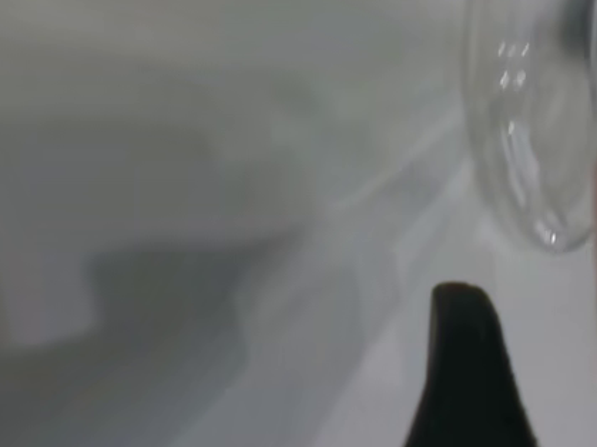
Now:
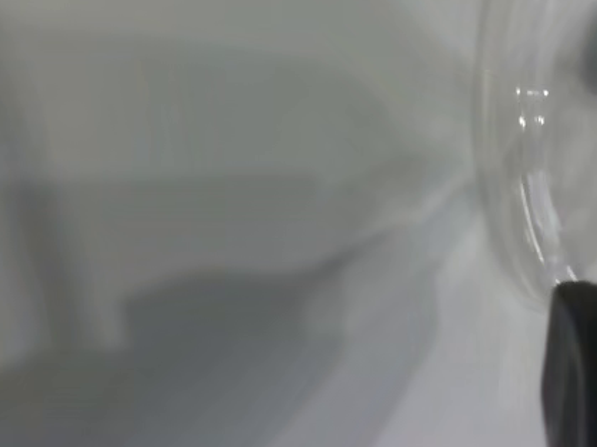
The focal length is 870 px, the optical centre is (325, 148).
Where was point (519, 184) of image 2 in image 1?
[502, 134]
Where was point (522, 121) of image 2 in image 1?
[504, 80]
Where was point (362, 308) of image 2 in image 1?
[364, 229]
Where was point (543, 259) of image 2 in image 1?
[525, 203]
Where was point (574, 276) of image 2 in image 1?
[556, 220]
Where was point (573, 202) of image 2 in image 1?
[552, 155]
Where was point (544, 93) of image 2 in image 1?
[526, 48]
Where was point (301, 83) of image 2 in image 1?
[312, 26]
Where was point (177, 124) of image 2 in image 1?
[210, 53]
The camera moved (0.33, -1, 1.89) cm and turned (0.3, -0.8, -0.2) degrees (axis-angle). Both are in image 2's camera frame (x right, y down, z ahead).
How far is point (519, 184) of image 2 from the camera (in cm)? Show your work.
Match in image 1: (502, 134)
Lens distortion: small
Without the rotation = (502, 134) rotated by (-0.3, 0.8, 0.2) degrees = (515, 139)
Shift in y = 139 − 184 = -45 px
Pixels from centre = 139 − 148 = -9 px
Depth = (focal length × move down − pixels from centre × move ahead) ÷ shift = (870 × (-1) − (-9) × 1.89) ÷ (-45) = (-870 − (-17.01)) ÷ (-45) = -852.99 ÷ (-45) = 19.0 cm
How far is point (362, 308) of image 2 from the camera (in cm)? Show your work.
Match in image 1: (364, 229)
Lens distortion: small
Without the rotation = (364, 229) rotated by (-0.3, 0.8, 0.2) degrees = (376, 234)
Shift in y = 234 − 308 = -74 px
Pixels from centre = 234 − 148 = 86 px
Depth = (focal length × move down − pixels from centre × move ahead) ÷ shift = (870 × (-1) − 86 × 1.89) ÷ (-74) = (-870 − 162.54) ÷ (-74) = -1032.54 ÷ (-74) = 14.0 cm
